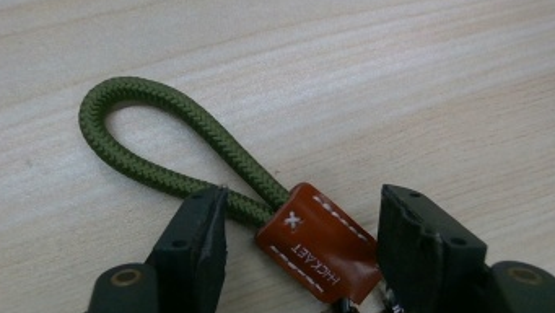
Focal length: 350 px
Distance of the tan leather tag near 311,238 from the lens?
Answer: 10.8 cm
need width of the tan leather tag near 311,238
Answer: 2.5 cm
